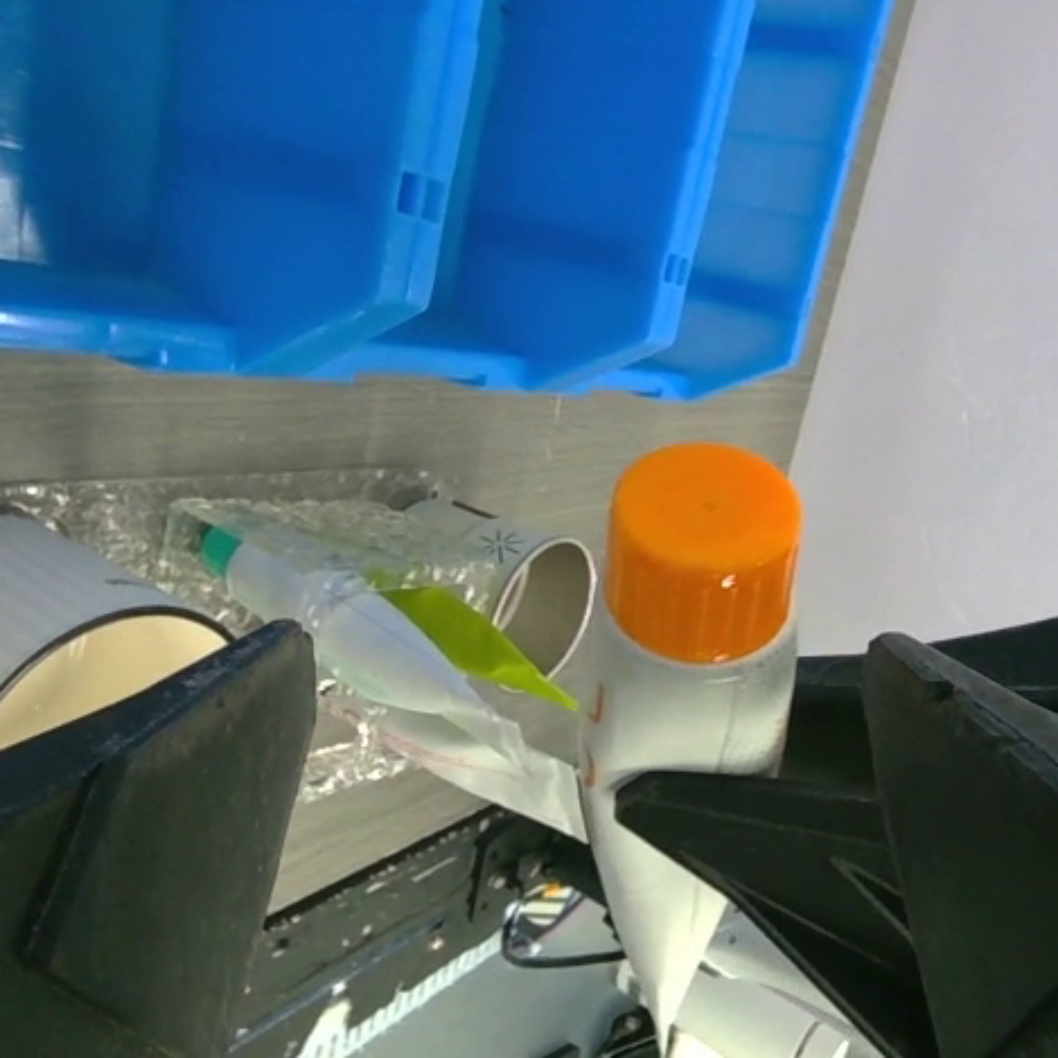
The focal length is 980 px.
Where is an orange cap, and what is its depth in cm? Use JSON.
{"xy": [704, 515], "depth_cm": 13.1}
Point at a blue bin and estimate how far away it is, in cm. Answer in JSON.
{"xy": [107, 165], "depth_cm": 31.1}
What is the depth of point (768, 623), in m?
0.14
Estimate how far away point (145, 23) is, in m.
0.31
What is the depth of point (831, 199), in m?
0.51
